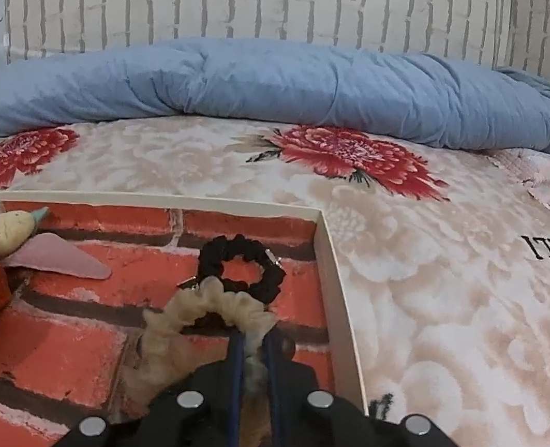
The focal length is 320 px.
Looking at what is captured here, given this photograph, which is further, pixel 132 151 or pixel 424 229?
pixel 132 151

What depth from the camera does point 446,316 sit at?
206mm

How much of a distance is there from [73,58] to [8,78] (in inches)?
7.10

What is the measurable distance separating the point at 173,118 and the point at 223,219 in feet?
1.243

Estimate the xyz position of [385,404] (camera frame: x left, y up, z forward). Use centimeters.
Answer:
(-6.6, -10.2, 15.4)

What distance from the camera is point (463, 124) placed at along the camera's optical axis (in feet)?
1.838

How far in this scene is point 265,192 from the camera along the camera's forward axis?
32.8cm

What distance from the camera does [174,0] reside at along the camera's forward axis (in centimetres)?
76.4

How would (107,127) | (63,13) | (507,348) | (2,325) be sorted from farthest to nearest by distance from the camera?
(63,13) > (107,127) > (507,348) > (2,325)

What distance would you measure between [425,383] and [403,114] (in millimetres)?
524

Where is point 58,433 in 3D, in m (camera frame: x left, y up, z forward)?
(0.110, -0.106, 0.108)

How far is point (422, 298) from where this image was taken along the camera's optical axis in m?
0.221

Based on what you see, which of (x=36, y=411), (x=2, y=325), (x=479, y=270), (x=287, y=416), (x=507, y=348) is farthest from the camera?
(x=479, y=270)

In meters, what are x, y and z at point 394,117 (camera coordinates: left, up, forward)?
(-0.230, 0.207, 0.561)

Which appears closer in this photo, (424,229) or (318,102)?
(424,229)

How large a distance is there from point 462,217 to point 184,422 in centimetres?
38.6

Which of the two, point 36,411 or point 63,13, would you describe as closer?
point 36,411

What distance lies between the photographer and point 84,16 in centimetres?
73.3

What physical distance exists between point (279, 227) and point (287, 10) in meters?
0.859

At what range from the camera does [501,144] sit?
57.3cm

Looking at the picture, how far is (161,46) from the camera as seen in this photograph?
0.575 m

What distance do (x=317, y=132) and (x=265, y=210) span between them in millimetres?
344

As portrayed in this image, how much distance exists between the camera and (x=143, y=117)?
1.841ft
